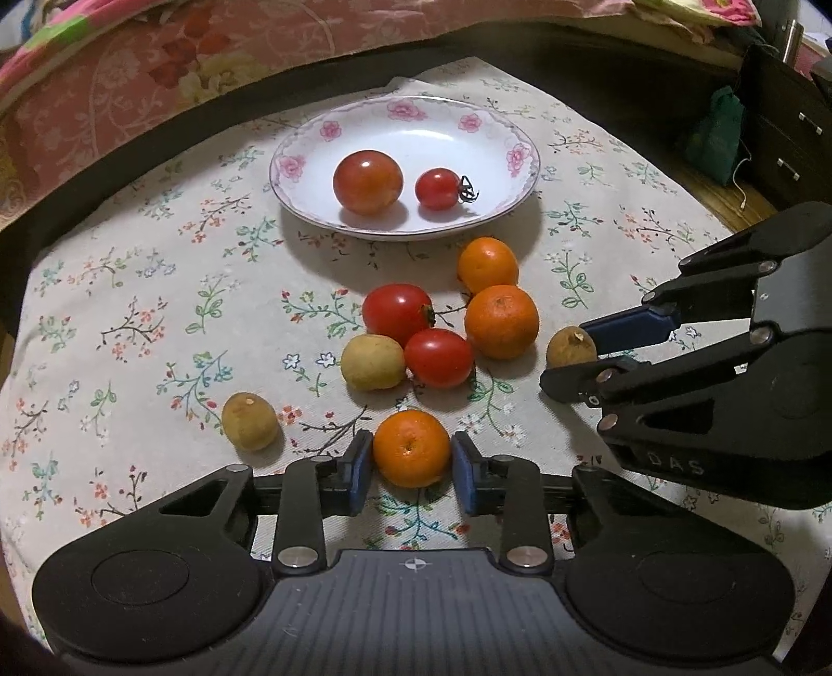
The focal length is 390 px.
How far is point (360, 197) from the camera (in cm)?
21.1
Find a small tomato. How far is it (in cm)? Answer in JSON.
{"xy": [438, 189], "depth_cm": 22.2}
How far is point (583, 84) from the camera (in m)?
0.48
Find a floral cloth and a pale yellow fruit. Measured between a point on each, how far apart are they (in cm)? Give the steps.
Floral cloth: at (130, 291), depth ≈ 21.5 cm
Pale yellow fruit: at (372, 362), depth ≈ 16.7 cm
Offset across the image ≈ 18.6 cm
Depth offset = 21.5 - 16.7 = 4.8 cm
Straight-line distance = sqrt(offset across the image^2 + depth offset^2) = sqrt(18.6^2 + 4.8^2) = 19.2 cm
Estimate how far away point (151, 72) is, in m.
0.21
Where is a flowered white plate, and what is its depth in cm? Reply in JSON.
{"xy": [442, 141], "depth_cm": 27.9}
